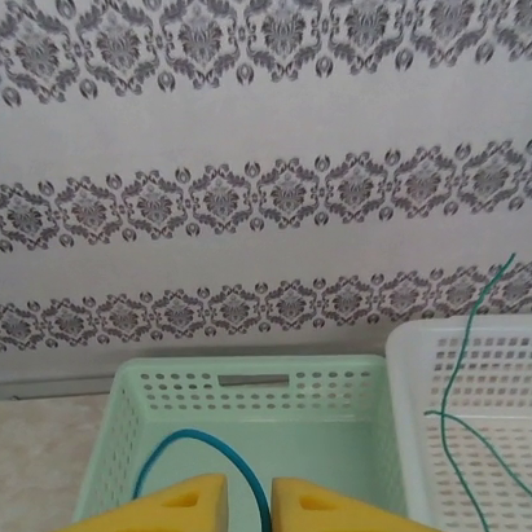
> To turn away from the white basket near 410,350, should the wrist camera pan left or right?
Left
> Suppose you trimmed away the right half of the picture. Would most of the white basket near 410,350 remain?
No
